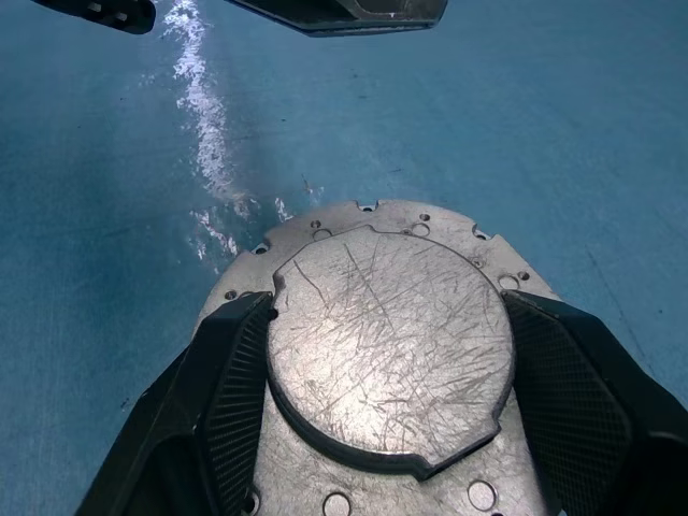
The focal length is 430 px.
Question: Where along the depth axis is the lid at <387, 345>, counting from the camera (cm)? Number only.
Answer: 9.0

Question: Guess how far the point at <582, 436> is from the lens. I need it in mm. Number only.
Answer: 68

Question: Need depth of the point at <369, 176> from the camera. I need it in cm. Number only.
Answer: 19.6

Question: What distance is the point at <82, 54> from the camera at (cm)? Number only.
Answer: 23.8

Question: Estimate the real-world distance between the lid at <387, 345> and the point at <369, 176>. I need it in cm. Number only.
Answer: 12.0

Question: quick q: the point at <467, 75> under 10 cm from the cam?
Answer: No

